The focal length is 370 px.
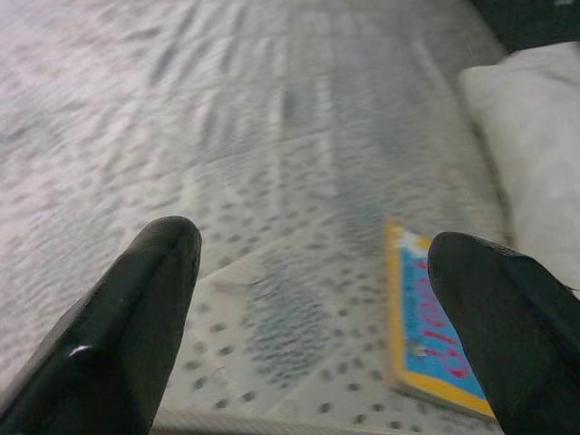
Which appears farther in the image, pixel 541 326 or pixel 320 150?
pixel 320 150

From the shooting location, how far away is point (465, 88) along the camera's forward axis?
0.677m

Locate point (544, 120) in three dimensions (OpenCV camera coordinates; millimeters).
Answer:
(334, -129, 491)

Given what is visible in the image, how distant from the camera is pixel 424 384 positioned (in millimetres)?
279

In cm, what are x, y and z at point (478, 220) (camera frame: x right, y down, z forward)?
(23.9, 0.5, 47.5)

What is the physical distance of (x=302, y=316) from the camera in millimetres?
283

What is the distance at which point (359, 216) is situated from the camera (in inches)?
14.97

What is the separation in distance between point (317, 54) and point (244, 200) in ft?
1.160

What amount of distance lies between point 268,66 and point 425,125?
26.2 cm

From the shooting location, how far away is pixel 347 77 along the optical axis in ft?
1.872

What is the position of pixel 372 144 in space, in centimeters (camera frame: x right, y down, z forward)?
(10.1, -9.3, 47.7)

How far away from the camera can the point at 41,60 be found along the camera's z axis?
0.350 m

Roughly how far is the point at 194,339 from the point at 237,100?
11.12 inches

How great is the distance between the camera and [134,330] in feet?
0.205

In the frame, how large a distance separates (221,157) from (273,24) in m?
0.343

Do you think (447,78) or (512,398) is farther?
(447,78)

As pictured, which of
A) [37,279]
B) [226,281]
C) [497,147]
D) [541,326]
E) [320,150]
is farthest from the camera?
[497,147]

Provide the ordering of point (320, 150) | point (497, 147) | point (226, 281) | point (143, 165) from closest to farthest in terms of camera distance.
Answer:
1. point (226, 281)
2. point (143, 165)
3. point (320, 150)
4. point (497, 147)

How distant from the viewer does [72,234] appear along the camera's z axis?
256 mm

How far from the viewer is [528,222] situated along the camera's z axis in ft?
1.439

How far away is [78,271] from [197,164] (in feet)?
0.455

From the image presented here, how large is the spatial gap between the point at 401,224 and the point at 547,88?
13.47 inches

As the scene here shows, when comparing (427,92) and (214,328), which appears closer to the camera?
(214,328)
